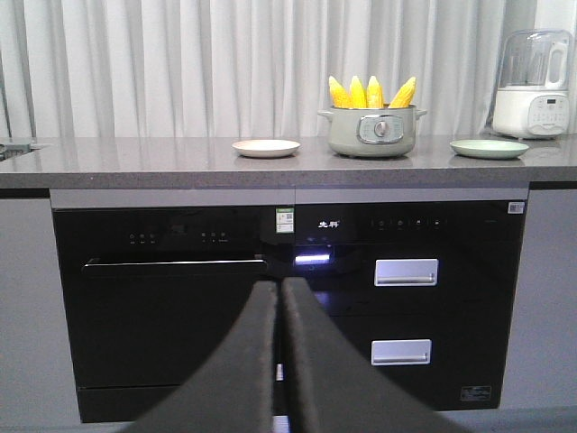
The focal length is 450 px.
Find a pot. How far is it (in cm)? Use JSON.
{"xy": [361, 131], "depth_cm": 114.7}
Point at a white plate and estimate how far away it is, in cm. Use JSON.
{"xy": [249, 148], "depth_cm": 130.9}
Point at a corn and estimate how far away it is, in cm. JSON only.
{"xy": [403, 96], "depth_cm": 123.7}
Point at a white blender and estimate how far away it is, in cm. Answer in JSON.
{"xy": [532, 101], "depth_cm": 144.3}
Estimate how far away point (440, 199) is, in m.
1.111
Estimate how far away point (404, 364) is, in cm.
122.6
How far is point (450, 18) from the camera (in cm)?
159.2
